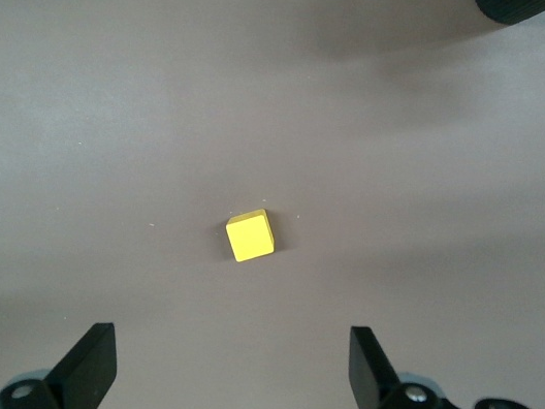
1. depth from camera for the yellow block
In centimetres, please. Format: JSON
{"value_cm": 49}
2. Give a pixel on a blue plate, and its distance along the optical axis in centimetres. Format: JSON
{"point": null, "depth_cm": null}
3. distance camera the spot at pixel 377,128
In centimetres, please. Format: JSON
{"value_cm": 52}
